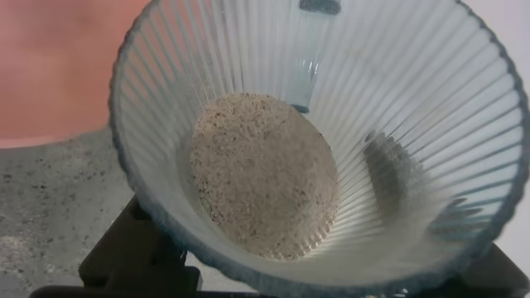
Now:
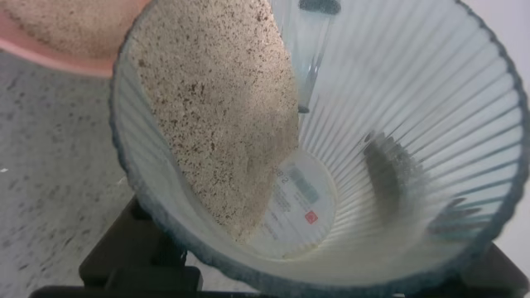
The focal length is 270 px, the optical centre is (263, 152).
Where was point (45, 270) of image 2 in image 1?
out of view
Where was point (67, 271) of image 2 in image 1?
out of view
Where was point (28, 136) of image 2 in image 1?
out of view
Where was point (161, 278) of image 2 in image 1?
on the gripper
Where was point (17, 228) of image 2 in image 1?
out of view
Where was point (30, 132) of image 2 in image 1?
out of view
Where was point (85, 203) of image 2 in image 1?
out of view
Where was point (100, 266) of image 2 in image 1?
on the gripper
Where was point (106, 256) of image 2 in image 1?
on the gripper
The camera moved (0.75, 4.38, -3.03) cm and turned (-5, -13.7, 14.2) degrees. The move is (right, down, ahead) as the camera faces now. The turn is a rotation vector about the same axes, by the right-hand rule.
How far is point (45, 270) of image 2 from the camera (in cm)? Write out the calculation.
In image 1: out of view, so can't triangulate
Depth by eye ≈ 16.7 cm
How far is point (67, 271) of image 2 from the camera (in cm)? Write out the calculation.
In image 1: out of view, so can't triangulate
Depth by eye ≈ 17.7 cm
